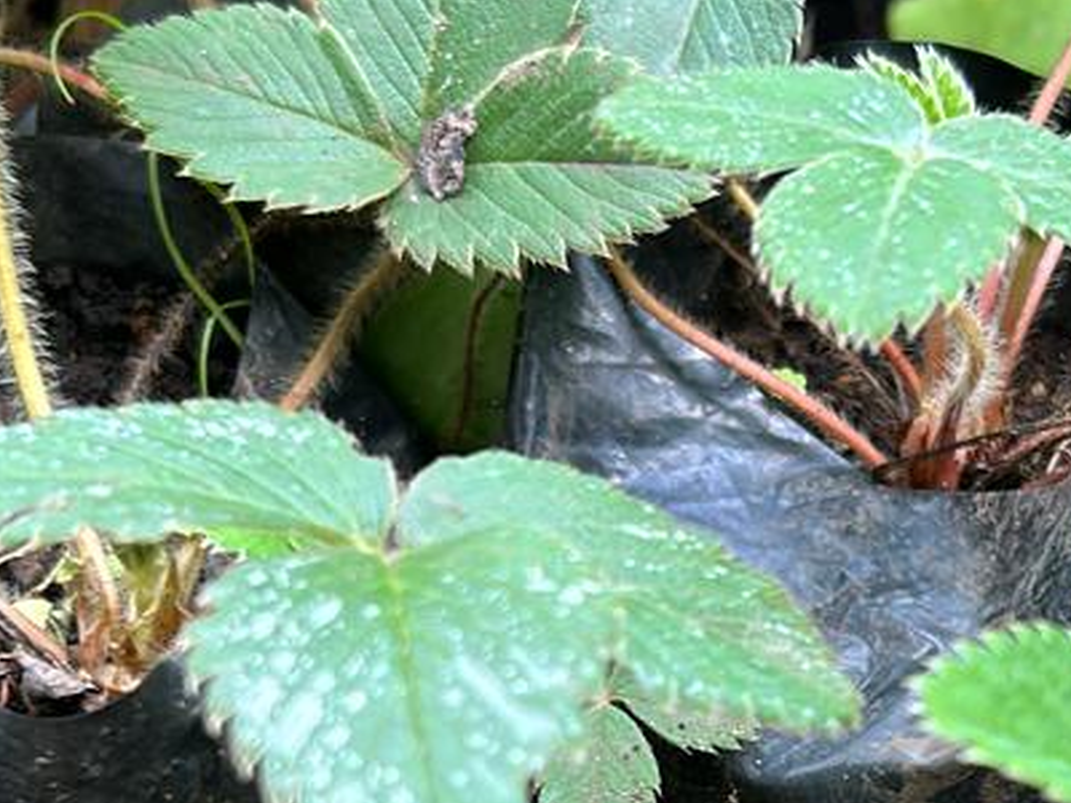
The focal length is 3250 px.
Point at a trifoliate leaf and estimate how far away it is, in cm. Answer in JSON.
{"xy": [416, 65], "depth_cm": 38.2}
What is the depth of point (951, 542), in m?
0.40
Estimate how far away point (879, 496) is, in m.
0.41
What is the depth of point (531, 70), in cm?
37.5
